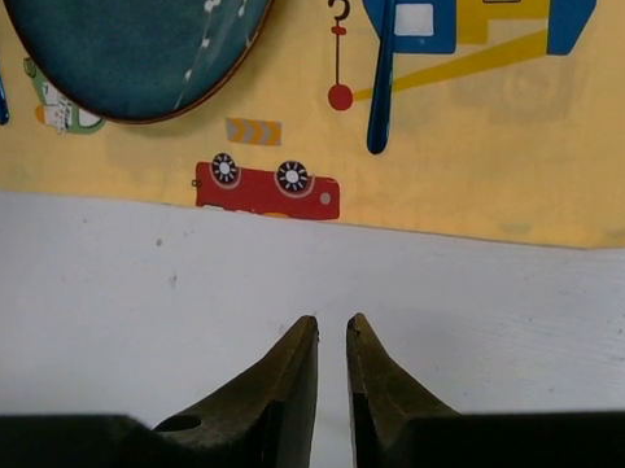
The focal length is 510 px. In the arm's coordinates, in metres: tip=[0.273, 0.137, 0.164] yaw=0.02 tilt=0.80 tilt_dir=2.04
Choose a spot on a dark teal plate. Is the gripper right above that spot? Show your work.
Dark teal plate: at (138, 27)
Where the gripper would land: (447, 252)
Offset right in the picture ≈ -0.186 m
Offset up in the picture ≈ 0.131 m
Picture right, in the arm's axes = (cos(yaw), sin(yaw)) = (cos(0.02), sin(0.02)) = (1.000, 0.020)
Picture up, in the arm's axes = (-sin(yaw), cos(yaw)) = (-0.020, 1.000)
Move = offset right × picture right + offset up × picture up = -0.186 × (1.000, 0.020) + 0.131 × (-0.020, 1.000) = (-0.189, 0.127) m
Target = tip + move = (0.273, 0.137) + (-0.189, 0.127) = (0.084, 0.264) m
Distance to move = √((-0.189)² + 0.127²) = 0.228 m
Lined up (within 0.02 m)? 0.228 ≥ 0.02, so no
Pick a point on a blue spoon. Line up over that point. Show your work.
Blue spoon: at (383, 86)
Where the gripper would land: (447, 252)
Offset right in the picture ≈ -0.033 m
Offset up in the picture ≈ 0.087 m
Picture right, in the arm's axes = (cos(yaw), sin(yaw)) = (cos(0.02), sin(0.02)) = (1.000, 0.020)
Picture up, in the arm's axes = (-sin(yaw), cos(yaw)) = (-0.020, 1.000)
Move = offset right × picture right + offset up × picture up = -0.033 × (1.000, 0.020) + 0.087 × (-0.020, 1.000) = (-0.035, 0.086) m
Target = tip + move = (0.273, 0.137) + (-0.035, 0.086) = (0.238, 0.223) m
Distance to move = √((-0.035)² + 0.086²) = 0.093 m
Already lined up (within 0.02 m)? 0.093 ≥ 0.02, so no
